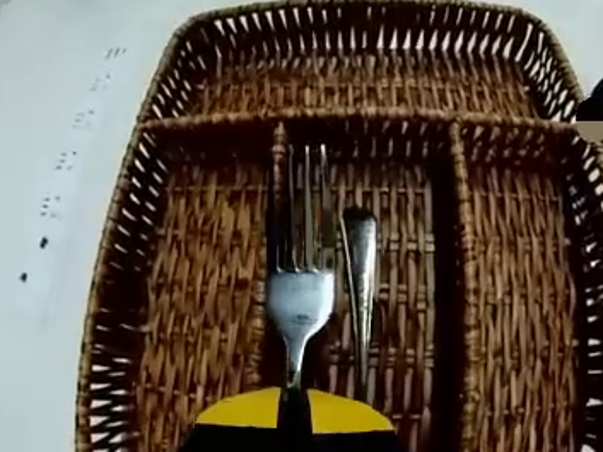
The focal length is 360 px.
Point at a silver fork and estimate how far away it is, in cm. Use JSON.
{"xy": [301, 251], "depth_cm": 13.2}
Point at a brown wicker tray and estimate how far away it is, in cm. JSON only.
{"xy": [503, 369], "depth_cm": 14.7}
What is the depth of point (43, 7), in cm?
43.6
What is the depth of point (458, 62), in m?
0.218
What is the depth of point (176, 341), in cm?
17.7
